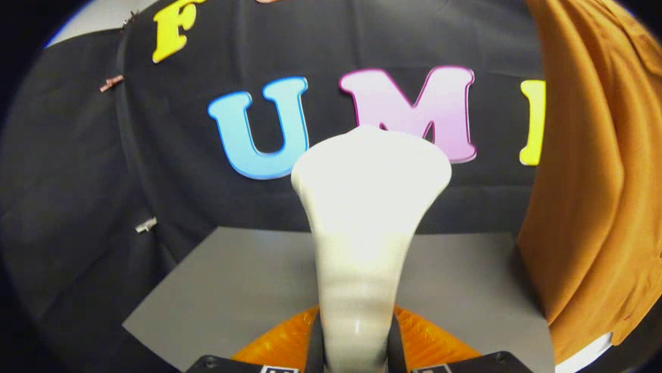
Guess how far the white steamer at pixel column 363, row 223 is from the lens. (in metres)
0.123 m
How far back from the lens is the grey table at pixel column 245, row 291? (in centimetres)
29.4 cm
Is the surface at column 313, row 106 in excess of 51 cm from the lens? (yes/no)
yes
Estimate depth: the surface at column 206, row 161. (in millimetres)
773 mm
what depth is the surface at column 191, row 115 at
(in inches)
27.5 in
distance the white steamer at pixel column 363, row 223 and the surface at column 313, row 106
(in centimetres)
59.2 cm
